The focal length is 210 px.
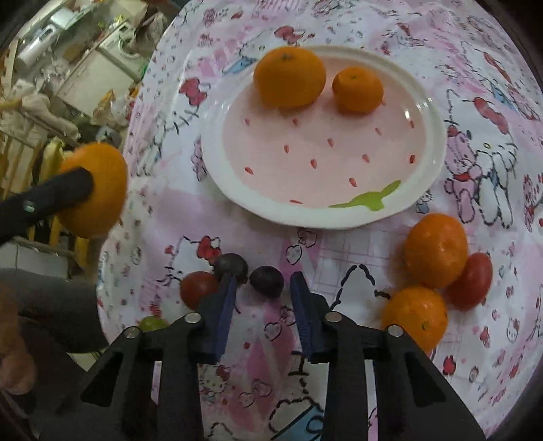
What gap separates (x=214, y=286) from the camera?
5.25 inches

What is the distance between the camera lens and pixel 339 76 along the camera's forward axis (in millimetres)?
131

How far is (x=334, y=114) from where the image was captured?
0.154 m

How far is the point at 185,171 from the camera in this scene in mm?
178

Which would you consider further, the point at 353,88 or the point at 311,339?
the point at 353,88

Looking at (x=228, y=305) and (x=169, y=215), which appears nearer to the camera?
(x=228, y=305)

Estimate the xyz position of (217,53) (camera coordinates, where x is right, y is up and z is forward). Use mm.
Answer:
(-63, 239, 211)

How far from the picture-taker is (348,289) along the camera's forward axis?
0.387 ft

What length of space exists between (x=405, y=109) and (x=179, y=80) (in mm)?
250

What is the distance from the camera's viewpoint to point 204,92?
199 millimetres

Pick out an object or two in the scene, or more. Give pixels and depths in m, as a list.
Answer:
- small mandarin (356, 89): 0.125 m
- red tomato (197, 287): 0.132 m
- dark grape (267, 280): 0.127 m
- plate (318, 203): 0.132 m

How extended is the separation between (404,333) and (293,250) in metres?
0.087

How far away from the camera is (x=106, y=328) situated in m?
0.170

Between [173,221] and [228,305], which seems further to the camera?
[173,221]

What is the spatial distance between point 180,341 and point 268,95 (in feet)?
0.590

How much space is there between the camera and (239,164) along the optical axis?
0.159 meters

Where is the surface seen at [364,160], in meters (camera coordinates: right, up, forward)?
(0.075, 0.049, 0.137)
